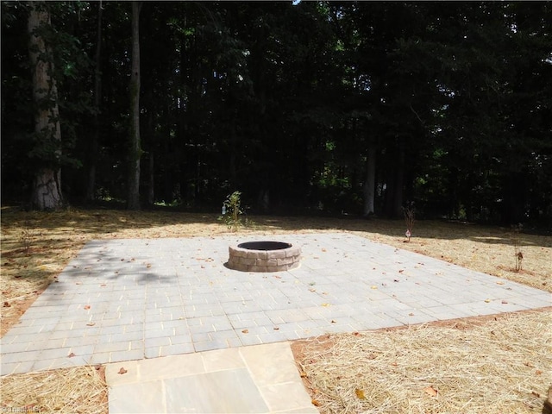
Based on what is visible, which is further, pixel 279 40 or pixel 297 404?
pixel 279 40

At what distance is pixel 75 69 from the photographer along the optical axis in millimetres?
11117

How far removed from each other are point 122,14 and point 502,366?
1844cm

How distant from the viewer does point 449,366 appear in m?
2.64

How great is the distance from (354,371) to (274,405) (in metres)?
0.69

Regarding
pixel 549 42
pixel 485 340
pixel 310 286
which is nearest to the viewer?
pixel 485 340

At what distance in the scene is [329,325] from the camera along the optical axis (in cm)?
339

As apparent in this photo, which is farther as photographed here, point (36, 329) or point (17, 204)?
point (17, 204)

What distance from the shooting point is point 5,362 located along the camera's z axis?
257 centimetres

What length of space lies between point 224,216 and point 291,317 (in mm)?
9097

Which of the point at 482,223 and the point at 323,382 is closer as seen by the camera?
the point at 323,382

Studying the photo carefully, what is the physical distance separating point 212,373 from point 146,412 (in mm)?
525

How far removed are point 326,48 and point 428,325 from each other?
14.3 meters

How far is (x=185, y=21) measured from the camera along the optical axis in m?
16.6

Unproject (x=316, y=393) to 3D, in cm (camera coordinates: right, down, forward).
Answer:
(27, 122, 232)

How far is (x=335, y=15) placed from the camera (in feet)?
49.7

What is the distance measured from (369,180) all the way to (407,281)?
32.9 feet

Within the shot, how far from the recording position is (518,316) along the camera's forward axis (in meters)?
3.69

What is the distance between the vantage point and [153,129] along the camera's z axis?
1675cm

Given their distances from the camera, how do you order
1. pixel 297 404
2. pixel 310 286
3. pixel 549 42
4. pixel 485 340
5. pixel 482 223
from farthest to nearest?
1. pixel 482 223
2. pixel 549 42
3. pixel 310 286
4. pixel 485 340
5. pixel 297 404

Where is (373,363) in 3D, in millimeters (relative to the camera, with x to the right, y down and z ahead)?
(733, 1172, 2662)

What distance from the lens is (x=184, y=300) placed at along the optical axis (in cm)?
401

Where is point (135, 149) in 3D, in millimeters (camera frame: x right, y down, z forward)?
(-4989, -2042, 12656)
